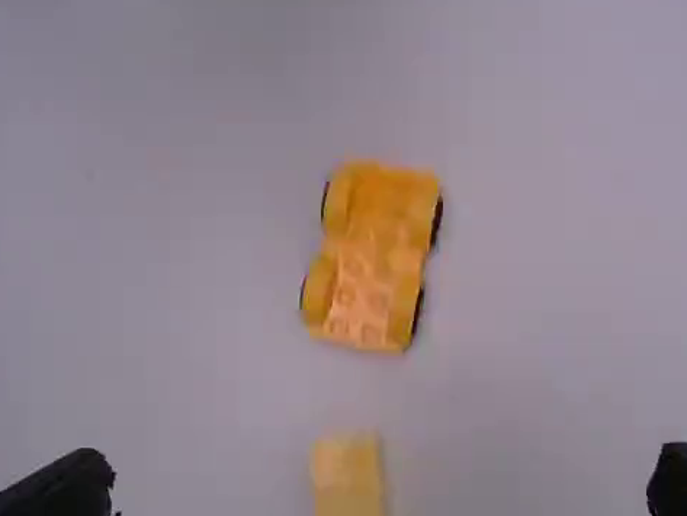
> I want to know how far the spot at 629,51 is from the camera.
Approximately 302 mm.
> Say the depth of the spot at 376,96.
316 mm or so.
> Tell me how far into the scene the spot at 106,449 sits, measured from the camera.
It's roughly 303 mm from the lens.
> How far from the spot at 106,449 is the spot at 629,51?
Around 352 mm, point to point.
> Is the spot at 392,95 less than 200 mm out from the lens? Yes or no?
no
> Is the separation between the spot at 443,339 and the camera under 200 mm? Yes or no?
no
